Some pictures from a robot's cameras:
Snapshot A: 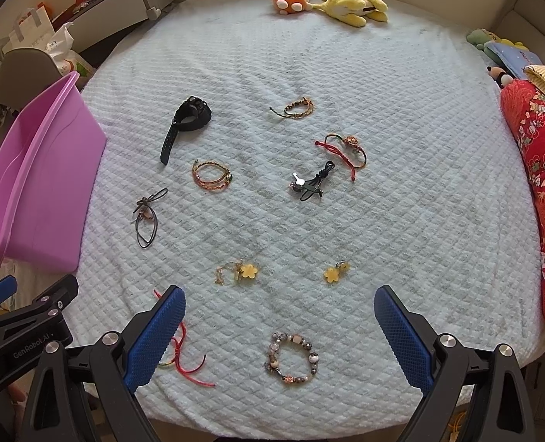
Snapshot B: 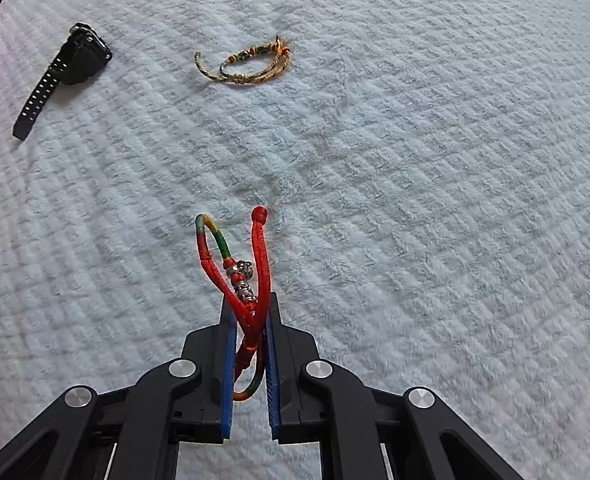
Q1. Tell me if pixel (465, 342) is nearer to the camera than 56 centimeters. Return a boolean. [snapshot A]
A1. true

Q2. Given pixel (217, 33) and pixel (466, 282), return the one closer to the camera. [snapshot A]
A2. Pixel (466, 282) is closer to the camera.

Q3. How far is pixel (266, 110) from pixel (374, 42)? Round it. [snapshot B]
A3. The distance is about 11 centimeters.

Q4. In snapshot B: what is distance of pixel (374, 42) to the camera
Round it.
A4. About 23 centimeters.

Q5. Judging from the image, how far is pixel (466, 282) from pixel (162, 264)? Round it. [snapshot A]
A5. I'd say 45 centimeters.

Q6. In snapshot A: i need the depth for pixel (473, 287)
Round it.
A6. Roughly 26 centimeters.

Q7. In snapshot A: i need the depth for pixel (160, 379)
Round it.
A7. I'd say 24 centimeters.

